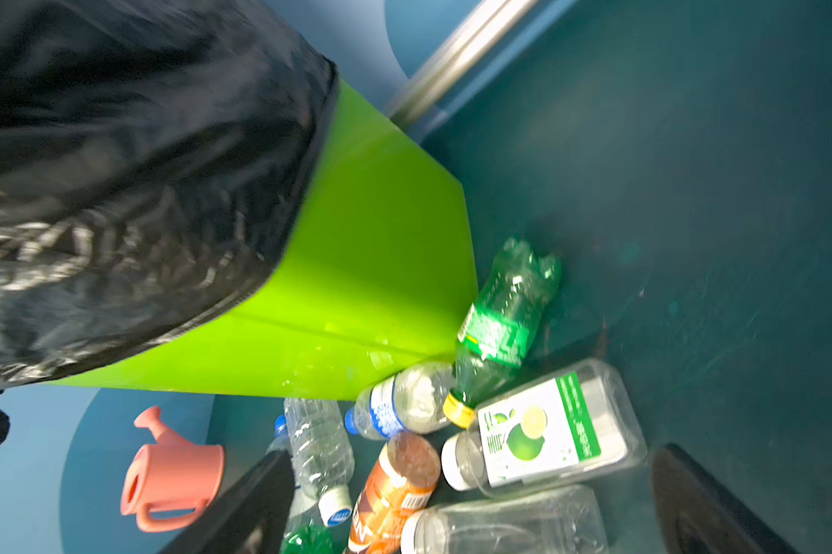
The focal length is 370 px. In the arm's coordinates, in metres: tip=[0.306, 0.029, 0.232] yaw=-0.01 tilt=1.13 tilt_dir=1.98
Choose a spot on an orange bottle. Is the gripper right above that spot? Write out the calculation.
Orange bottle: pixel (400, 485)
Going straight down, the gripper lands at: (681, 473)
Gap right in the image ≈ -0.209 m
Gap up in the image ≈ -0.005 m
Image right, in the arm's axes = (cos(yaw), sin(yaw)) = (cos(-0.01), sin(-0.01)) = (1.000, -0.010)
Image up, in the arm's axes = (-sin(yaw), cos(yaw)) = (0.010, 1.000)
Move = gap right × image right + gap up × image up = -0.209 × (1.000, -0.010) + (-0.005) × (0.010, 1.000) = (-0.209, -0.003) m
Goal = tip + move = (0.306, 0.029) + (-0.209, -0.003) = (0.097, 0.026) m
Distance to move = √((-0.209)² + (-0.003)²) = 0.209 m
Lined up (within 0.02 m)? 0.209 ≥ 0.02, so no
